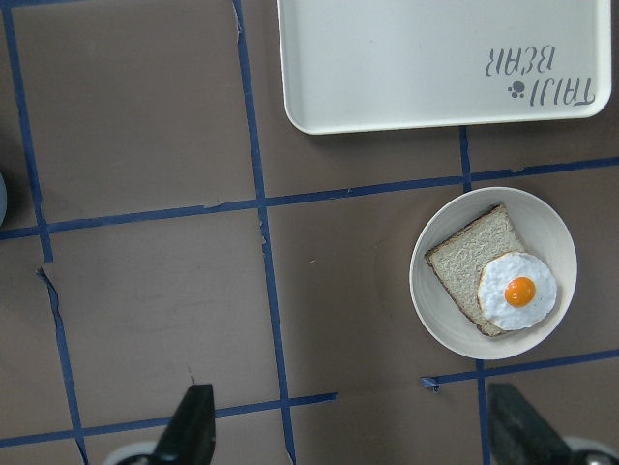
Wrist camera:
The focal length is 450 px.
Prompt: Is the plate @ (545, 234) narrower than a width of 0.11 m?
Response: nope

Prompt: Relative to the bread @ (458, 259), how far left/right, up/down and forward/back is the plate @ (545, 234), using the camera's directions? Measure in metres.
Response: right: 0.106; up: 0.028; forward: 0.013

